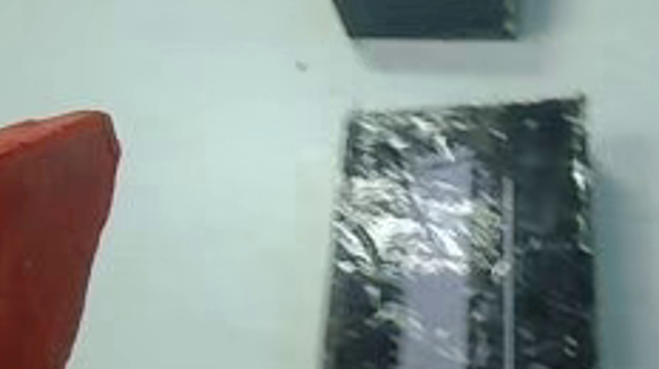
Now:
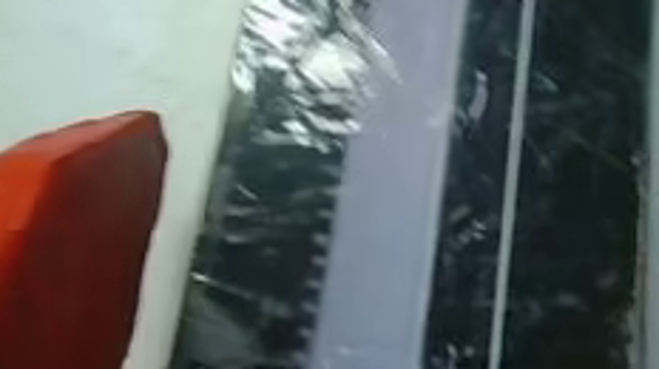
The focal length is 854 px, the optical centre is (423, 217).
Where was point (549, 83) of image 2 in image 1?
[528, 334]
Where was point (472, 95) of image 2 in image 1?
[477, 349]
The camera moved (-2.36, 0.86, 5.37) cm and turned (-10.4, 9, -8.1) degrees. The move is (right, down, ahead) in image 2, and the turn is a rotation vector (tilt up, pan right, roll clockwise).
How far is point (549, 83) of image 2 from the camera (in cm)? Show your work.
Same point in image 1: (528, 334)
Lens distortion: small
Corrected for the turn = (528, 334) rotated by (10.4, -9, 8.1) degrees = (387, 182)
Parallax in x = 387 − 549 = -162 px
Pixels from centre = 387 − 423 = -36 px
Depth = (focal length × move right − pixels from centre × move ahead) / parallax = (854 × (-2.36) − (-36) × 5.37) / (-162) = (-2015.44 − (-193.32)) / (-162) = -1822.12 / (-162) = 11.2 cm
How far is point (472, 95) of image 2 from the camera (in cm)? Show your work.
Same point in image 1: (477, 349)
Lens distortion: small
Corrected for the turn = (477, 349) rotated by (10.4, -9, 8.1) degrees = (335, 190)
Parallax in x = 335 − 472 = -137 px
Pixels from centre = 335 − 423 = -88 px
Depth = (focal length × move right − pixels from centre × move ahead) / parallax = (854 × (-2.36) − (-88) × 5.37) / (-137) = (-2015.44 − (-472.56)) / (-137) = -1542.88 / (-137) = 11.3 cm
